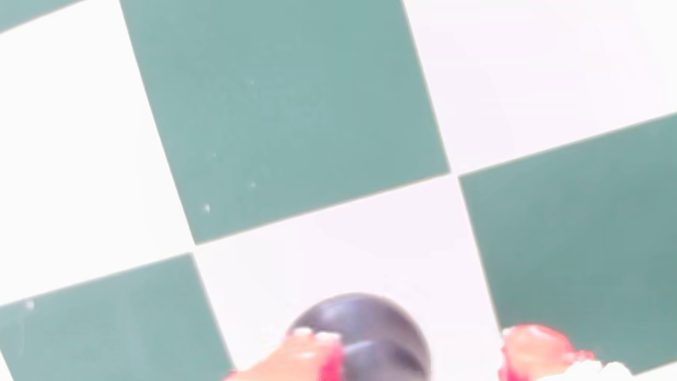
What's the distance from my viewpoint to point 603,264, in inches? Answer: Maybe 4.8 inches.
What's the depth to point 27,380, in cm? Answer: It's about 13.1 centimetres away.
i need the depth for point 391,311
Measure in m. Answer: About 0.124 metres from the camera.
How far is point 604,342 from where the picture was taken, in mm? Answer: Close to 125 millimetres.
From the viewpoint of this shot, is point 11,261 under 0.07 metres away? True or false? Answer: false
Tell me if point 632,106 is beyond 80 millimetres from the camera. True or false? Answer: true
